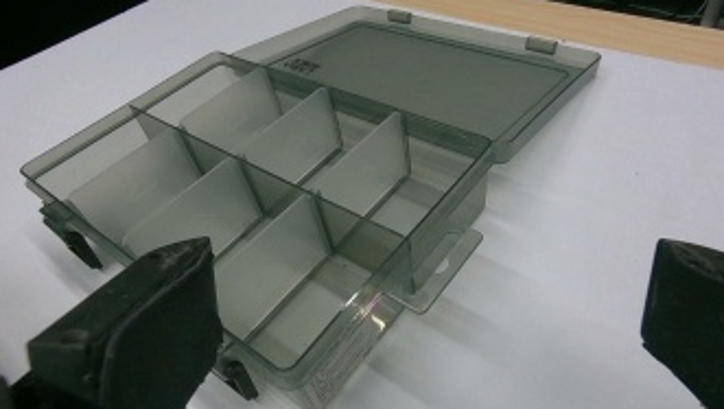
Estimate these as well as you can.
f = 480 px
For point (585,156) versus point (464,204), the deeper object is point (585,156).
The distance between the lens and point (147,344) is 7 cm.
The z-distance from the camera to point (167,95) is 29 cm.
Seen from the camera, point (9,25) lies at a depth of 69 cm.
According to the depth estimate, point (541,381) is 17 cm from the camera.
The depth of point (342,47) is 36 cm.
